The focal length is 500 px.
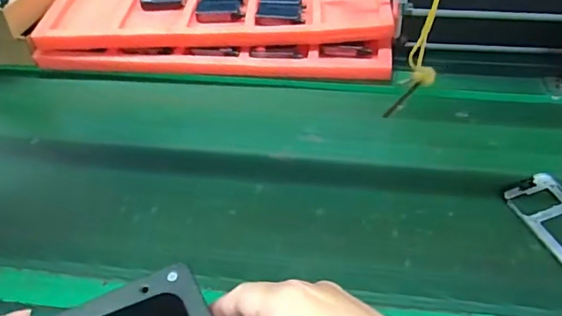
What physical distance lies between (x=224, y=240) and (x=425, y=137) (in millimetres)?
296

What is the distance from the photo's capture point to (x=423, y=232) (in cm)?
55.9

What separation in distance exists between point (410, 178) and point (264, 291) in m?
0.380

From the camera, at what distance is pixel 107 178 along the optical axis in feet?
2.194

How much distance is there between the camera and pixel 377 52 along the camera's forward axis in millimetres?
760

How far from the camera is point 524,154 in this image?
627 millimetres

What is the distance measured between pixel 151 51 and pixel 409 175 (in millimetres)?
445

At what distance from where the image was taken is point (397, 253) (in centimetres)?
54.4

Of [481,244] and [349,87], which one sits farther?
[349,87]

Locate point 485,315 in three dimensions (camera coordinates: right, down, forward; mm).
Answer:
(203, 156, 492)

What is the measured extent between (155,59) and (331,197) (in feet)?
1.241

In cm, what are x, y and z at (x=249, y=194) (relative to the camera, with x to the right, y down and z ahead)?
(-3.8, 4.5, 62.0)

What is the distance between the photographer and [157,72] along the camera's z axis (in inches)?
31.31

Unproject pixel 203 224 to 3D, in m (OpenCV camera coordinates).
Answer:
(-0.090, 0.078, 0.594)

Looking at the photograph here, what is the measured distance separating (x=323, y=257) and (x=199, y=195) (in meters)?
0.177

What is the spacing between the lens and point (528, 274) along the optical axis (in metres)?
0.519

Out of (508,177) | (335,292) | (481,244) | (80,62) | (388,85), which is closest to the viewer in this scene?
(335,292)

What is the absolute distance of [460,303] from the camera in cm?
50.2

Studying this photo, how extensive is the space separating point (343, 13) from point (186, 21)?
25.2cm

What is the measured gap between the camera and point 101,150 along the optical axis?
714 mm

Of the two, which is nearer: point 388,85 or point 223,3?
point 388,85

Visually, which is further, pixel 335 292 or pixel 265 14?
pixel 265 14

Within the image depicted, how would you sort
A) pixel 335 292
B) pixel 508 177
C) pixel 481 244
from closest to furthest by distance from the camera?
pixel 335 292, pixel 481 244, pixel 508 177
